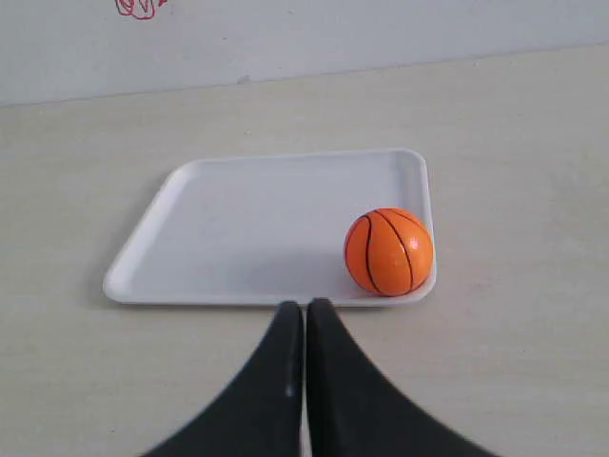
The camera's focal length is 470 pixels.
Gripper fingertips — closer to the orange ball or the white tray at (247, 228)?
the orange ball
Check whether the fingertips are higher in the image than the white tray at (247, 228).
no
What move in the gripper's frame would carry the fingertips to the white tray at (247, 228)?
4.8 cm left, 8.9 cm down, 28.8 cm forward
